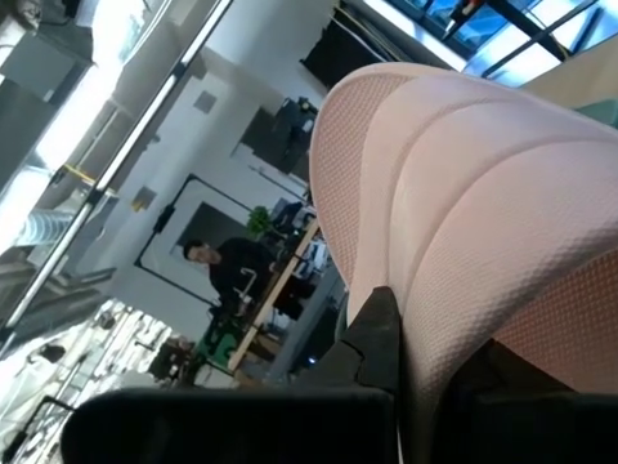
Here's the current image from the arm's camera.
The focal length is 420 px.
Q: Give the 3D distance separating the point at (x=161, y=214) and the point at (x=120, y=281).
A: 80.4 cm.
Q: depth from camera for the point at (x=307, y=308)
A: 326.1 cm.
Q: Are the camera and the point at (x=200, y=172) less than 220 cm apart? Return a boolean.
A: False
